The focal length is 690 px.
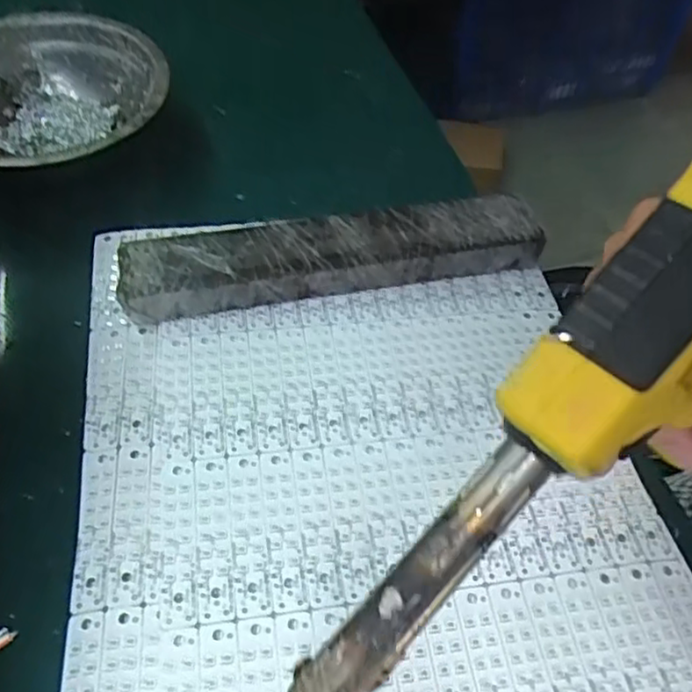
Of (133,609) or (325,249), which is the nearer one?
(133,609)

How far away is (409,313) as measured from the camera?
1.016ft

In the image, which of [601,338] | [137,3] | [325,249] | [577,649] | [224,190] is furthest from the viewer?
[137,3]

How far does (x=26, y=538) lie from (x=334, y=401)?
0.122m

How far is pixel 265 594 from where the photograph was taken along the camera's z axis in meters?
0.229

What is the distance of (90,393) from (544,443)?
0.634ft

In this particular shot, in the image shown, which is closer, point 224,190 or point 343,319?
point 343,319

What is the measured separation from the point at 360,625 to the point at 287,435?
0.357ft

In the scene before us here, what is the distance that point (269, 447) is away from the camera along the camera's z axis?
0.863 feet

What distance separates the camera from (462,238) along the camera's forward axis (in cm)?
31.4

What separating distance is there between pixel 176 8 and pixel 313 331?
484mm

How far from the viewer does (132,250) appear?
0.969ft

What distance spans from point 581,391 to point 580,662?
0.115m

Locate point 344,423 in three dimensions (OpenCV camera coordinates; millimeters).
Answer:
(-1, 31, 272)

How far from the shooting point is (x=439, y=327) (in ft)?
1.003

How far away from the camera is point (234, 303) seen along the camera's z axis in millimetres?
301

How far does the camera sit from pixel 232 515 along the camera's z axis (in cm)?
24.4

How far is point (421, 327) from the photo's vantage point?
12.01 inches

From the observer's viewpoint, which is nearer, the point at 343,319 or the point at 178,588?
the point at 178,588

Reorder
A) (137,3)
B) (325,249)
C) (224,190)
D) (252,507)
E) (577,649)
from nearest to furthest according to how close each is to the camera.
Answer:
1. (577,649)
2. (252,507)
3. (325,249)
4. (224,190)
5. (137,3)

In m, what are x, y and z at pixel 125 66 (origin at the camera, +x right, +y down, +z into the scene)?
(-0.125, -0.158, 0.389)

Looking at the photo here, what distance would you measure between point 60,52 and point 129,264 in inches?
7.31

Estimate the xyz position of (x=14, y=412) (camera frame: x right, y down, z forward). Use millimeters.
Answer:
(-131, 26, 272)
